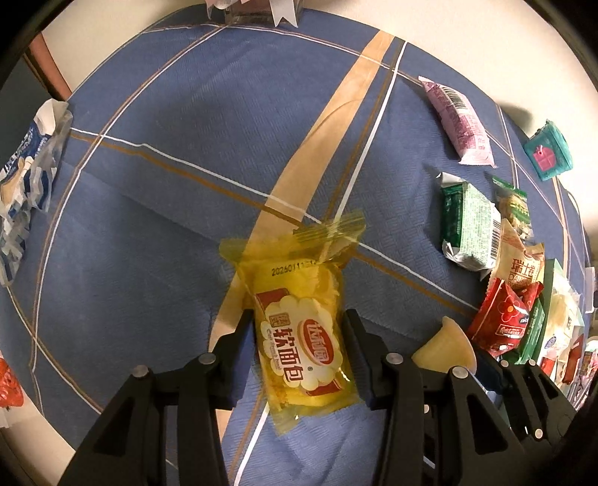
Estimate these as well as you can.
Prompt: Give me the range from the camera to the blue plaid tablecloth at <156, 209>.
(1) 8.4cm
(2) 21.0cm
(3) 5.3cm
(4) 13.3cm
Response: (4)

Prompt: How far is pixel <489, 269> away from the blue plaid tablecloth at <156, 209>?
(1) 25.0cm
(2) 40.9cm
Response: (1)

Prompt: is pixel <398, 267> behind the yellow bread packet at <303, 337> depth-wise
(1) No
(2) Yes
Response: (2)

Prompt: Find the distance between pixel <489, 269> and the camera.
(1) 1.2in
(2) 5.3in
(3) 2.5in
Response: (2)

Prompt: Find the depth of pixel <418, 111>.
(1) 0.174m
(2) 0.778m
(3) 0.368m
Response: (1)

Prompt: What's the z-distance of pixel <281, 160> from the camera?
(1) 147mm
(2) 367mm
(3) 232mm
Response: (1)

